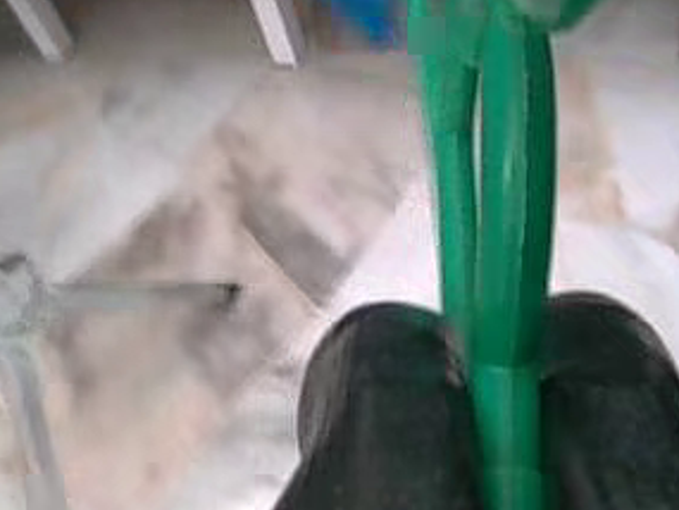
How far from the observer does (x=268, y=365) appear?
1.06m

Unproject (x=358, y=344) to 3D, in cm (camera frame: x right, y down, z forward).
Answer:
(0.2, 0.7, 7.9)

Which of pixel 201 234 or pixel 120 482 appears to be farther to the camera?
pixel 201 234

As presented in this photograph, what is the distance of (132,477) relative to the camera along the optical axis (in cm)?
101.2

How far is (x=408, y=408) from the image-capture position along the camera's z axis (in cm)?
7.0

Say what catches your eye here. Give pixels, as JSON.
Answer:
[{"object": "green hanger", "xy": [484, 94]}]

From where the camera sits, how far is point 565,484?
2.68 inches

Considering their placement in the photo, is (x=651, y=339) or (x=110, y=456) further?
(x=110, y=456)

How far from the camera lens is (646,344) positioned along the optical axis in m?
0.08

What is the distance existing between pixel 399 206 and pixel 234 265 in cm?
20.5

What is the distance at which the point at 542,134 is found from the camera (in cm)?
7.9

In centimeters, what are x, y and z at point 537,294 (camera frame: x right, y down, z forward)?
(1.6, 0.3, 8.0)

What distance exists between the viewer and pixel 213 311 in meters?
1.12

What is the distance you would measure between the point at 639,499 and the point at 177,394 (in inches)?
40.44

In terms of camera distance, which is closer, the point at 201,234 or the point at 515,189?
the point at 515,189

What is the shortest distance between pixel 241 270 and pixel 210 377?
5.72 inches

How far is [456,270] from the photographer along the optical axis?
10.1cm
